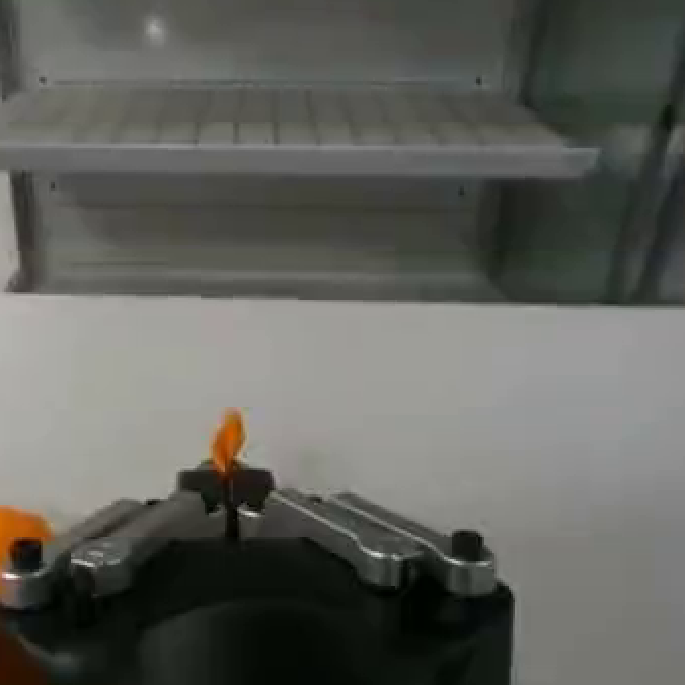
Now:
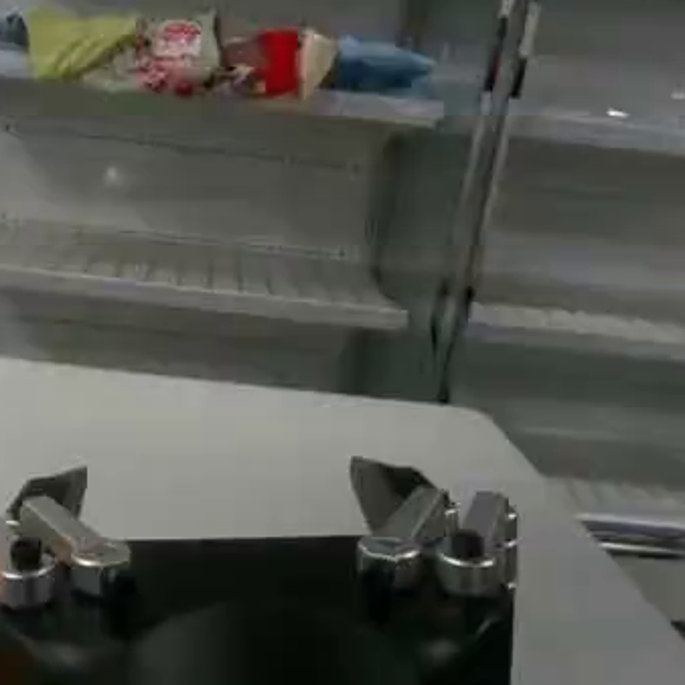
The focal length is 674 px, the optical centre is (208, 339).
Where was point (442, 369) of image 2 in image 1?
[659, 229]
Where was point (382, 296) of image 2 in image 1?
[551, 132]
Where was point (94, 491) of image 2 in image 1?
hidden
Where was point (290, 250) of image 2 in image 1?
[410, 83]
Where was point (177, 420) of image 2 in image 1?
[378, 404]
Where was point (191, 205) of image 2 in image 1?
[277, 37]
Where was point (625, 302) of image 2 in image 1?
out of view
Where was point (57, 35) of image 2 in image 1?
out of view
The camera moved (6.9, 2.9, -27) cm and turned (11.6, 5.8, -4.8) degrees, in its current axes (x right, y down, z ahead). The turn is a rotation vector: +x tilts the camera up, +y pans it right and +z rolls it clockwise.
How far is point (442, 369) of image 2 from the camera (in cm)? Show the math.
Same point in image 1: (659, 229)
Lens distortion: small
With the camera's turn undone = (659, 229) rotated by (-11.6, -5.8, 4.8) degrees = (565, 402)
Parallax in x = 565 - 442 = 123 px
Pixels from centre = 565 - 208 = 357 px
Depth = (focal length * move right - pixels from centre * move ahead) / parallax = (674 * 6.9 - 357 * (-27)) / 123 = (4650.6 - (-9639)) / 123 = 14289.6 / 123 = 116.2 cm
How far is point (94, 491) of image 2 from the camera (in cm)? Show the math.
Same point in image 1: hidden, so can't triangulate
Depth by eye ≈ 46.1 cm
